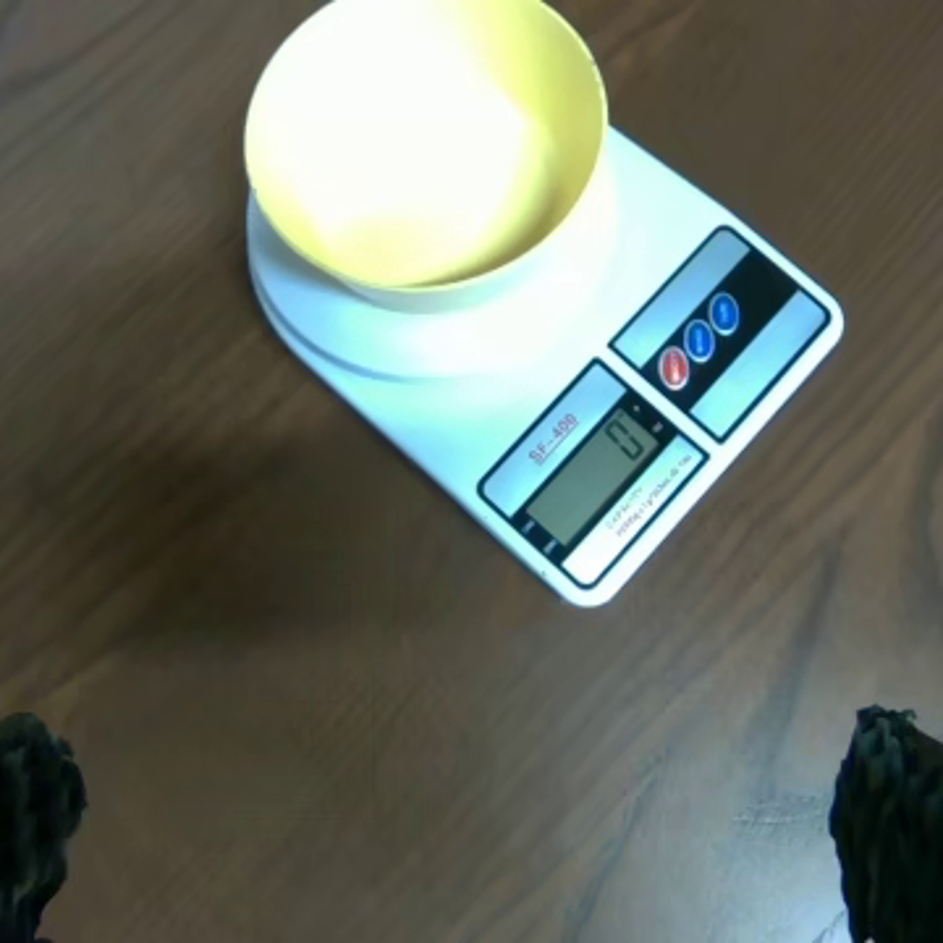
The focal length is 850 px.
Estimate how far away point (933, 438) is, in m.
0.32
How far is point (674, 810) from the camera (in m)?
0.29
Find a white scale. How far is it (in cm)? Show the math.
Position in the image: (574, 396)
Opposite edges: (395, 442), (649, 156)
Size in pixels = √((649 − 395)² + (442 − 156)²) = 383 px
Real size ≈ 15.1 cm
Depth = focal length × real size ÷ size in pixels = 850 × 15.1 ÷ 383 = 33.5 cm
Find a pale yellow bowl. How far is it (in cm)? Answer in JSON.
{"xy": [430, 100], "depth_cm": 32.3}
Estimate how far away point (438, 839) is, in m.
0.30
